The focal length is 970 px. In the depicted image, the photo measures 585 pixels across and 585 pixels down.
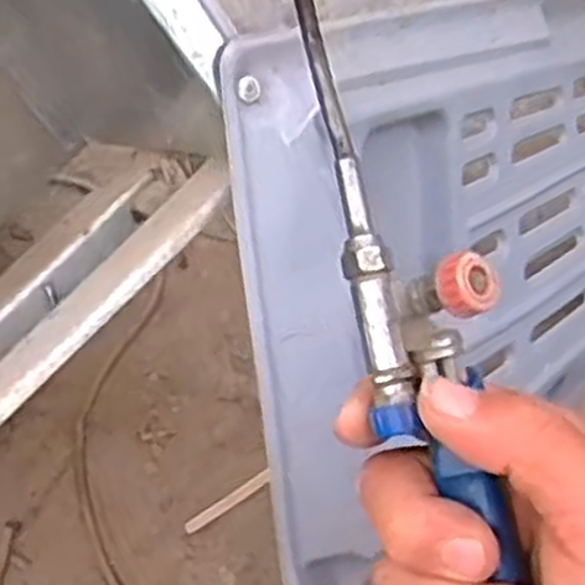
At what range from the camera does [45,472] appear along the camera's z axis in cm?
76.9

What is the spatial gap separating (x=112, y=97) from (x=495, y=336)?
0.25m

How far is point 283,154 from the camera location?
391 millimetres

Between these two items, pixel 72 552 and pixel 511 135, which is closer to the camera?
pixel 511 135

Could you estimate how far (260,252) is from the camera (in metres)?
0.40

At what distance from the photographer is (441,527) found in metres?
0.28

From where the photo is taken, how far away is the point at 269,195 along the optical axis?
1.291 ft

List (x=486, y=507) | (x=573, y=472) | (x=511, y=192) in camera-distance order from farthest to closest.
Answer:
(x=511, y=192)
(x=486, y=507)
(x=573, y=472)

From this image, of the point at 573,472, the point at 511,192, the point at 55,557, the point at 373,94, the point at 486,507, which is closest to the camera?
the point at 573,472

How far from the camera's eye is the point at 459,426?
275 millimetres

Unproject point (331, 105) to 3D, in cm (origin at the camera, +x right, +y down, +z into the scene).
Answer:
(1.2, -5.8, 30.5)

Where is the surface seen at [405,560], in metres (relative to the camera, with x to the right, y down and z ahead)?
(0.033, 0.078, 0.287)

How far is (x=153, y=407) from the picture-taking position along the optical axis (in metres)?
0.80

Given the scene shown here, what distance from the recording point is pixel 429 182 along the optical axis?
0.49 meters

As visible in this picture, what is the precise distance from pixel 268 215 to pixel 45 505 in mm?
458

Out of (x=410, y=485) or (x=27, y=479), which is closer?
(x=410, y=485)

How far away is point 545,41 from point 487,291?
38.2 centimetres

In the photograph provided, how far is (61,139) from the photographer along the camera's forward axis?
543mm

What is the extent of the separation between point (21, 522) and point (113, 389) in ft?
0.42

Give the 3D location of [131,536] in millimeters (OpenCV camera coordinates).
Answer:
(-127, 192, 762)

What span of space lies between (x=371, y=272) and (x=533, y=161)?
12.78 inches

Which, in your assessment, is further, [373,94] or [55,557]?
[55,557]

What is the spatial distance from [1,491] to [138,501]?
0.11 meters
